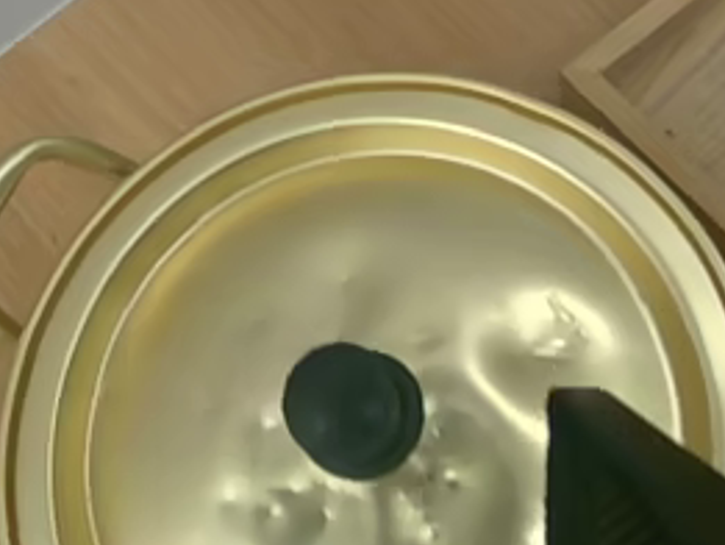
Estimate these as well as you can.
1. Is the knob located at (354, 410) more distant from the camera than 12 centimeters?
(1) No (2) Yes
2
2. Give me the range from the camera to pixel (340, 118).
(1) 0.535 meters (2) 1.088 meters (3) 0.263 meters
3
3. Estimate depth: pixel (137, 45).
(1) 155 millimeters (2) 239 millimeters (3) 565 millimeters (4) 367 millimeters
4
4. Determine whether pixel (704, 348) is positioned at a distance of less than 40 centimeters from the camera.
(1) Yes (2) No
1
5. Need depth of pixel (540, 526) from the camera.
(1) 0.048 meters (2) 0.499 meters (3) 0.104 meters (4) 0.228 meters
4
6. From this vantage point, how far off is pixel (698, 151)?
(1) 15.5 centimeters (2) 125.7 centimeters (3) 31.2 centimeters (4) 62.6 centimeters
3
